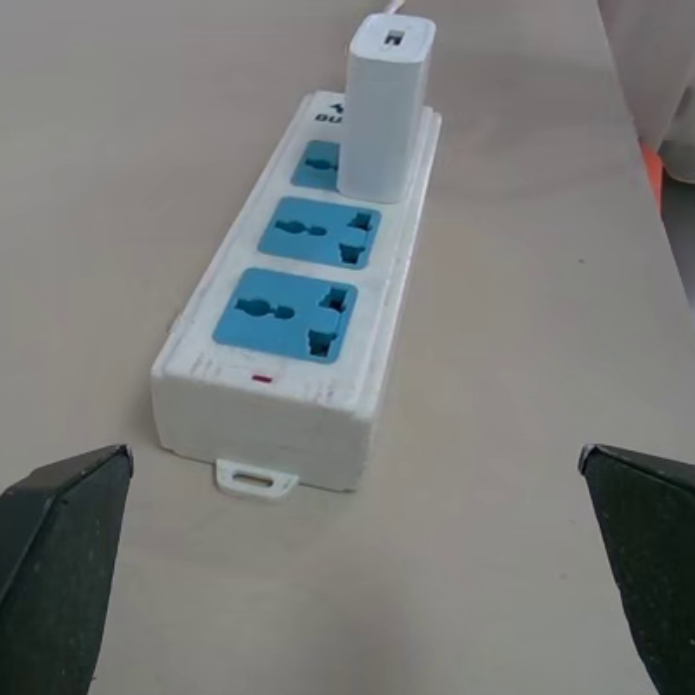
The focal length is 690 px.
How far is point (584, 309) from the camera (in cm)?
23.9
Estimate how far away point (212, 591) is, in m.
0.161
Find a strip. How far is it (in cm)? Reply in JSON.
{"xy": [295, 330], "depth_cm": 18.1}
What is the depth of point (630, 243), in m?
0.268
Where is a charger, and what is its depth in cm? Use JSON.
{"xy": [387, 108], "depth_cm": 20.4}
